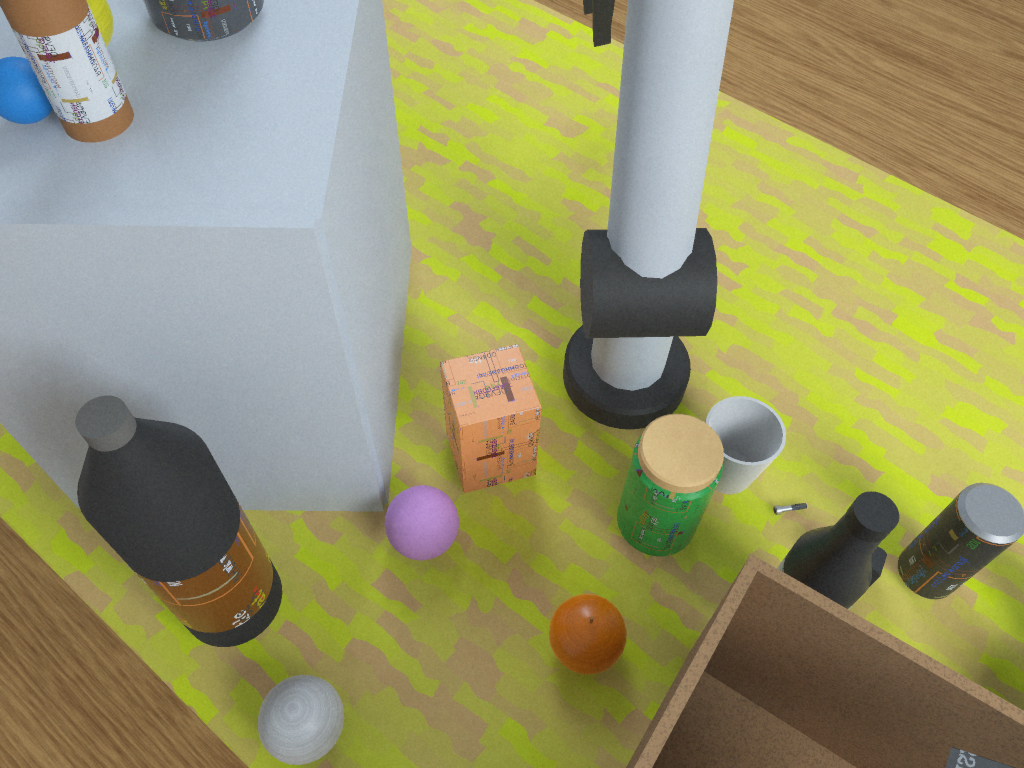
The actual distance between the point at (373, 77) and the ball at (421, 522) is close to 373 mm.
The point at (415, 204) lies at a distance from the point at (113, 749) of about 1141 mm.
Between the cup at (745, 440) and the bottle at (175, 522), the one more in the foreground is the bottle.
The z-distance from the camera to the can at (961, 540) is 700 mm.
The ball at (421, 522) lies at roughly 754 mm from the camera.
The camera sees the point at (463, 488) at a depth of 833 mm.
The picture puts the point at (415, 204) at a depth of 1052 mm.
